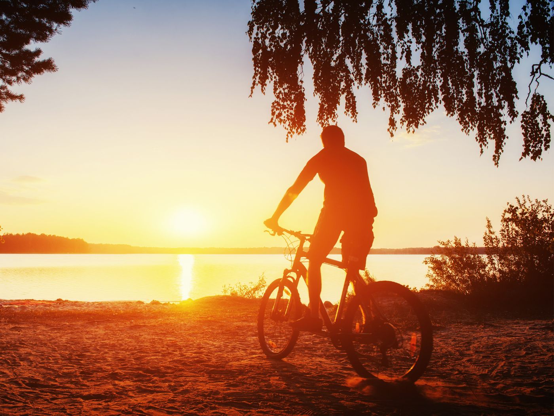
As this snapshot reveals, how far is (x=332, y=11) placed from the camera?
5168 millimetres

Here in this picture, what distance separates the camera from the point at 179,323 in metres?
6.39

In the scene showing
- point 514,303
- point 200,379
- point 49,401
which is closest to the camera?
point 49,401

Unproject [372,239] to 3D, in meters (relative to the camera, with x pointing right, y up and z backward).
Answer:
(0.90, -0.29, -3.38)

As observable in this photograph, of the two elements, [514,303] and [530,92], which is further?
[514,303]

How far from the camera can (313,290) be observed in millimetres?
3578

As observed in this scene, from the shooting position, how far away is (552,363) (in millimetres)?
3400

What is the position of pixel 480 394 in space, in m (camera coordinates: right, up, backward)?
(1.53, -1.39, -2.71)

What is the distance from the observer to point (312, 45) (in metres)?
5.38

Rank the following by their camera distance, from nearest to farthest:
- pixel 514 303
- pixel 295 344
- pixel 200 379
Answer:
pixel 200 379 → pixel 295 344 → pixel 514 303

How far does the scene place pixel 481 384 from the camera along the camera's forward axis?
115 inches

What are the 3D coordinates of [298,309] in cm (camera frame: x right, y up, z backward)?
(23, -108, -385)

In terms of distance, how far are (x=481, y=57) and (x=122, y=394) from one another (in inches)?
224

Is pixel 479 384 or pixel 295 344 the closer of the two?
pixel 479 384

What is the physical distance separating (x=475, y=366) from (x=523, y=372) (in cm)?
38

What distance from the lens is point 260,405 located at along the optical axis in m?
2.51

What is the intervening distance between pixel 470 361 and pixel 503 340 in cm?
114

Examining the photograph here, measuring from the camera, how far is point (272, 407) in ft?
8.13

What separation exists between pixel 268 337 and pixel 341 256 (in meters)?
1.46

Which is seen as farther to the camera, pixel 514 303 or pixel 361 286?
pixel 514 303

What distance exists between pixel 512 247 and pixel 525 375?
6.89 m

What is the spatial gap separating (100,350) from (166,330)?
4.75ft

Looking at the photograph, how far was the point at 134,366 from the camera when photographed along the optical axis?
3.53m
